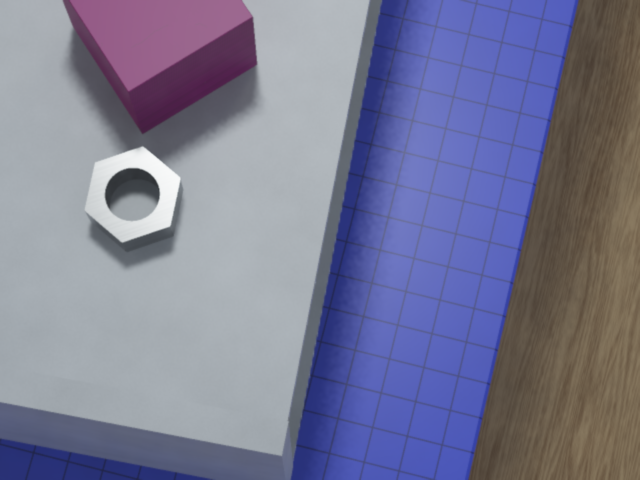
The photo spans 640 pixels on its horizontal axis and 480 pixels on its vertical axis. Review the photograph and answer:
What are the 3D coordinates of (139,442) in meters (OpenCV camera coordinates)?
(-0.087, 0.097, 0.802)

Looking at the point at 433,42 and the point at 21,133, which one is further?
the point at 433,42

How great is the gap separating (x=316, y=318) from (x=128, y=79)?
0.276 metres

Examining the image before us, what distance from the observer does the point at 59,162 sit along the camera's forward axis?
763 mm

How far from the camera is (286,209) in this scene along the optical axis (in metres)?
0.759

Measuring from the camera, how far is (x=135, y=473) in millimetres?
942

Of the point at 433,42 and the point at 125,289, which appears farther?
the point at 433,42

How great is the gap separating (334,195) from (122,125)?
0.723 feet

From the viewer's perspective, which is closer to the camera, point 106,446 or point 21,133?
point 21,133

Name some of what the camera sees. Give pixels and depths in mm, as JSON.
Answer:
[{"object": "nut", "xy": [121, 174], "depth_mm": 748}]

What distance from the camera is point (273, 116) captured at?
769 millimetres

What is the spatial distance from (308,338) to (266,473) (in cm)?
12.5

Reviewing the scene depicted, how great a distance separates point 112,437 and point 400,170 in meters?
0.268

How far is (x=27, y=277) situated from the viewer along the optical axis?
2.464ft

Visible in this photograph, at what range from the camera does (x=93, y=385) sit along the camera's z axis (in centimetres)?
74.0

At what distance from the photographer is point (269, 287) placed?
75.1cm

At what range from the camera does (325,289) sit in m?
0.950

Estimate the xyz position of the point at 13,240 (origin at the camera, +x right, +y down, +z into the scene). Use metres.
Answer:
(-0.138, 0.000, 0.755)
